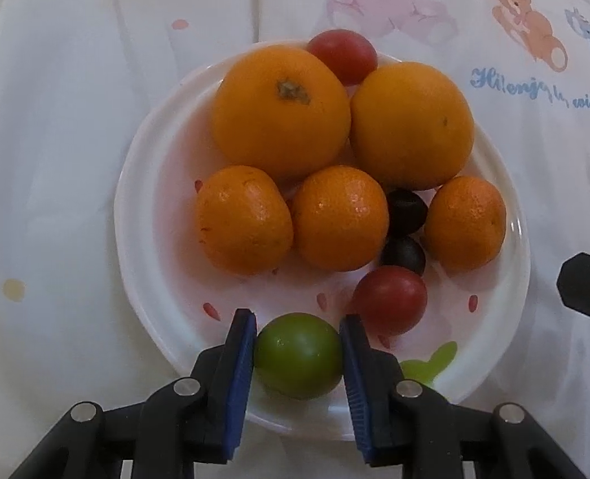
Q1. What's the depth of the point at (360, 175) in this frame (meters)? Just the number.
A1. 0.134

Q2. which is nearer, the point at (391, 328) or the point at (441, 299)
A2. point at (391, 328)

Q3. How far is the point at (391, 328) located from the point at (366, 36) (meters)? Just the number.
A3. 0.183

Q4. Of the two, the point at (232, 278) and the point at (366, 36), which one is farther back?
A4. point at (366, 36)

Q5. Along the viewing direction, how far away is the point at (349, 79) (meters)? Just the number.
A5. 0.153

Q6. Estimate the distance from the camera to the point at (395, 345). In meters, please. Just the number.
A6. 0.149

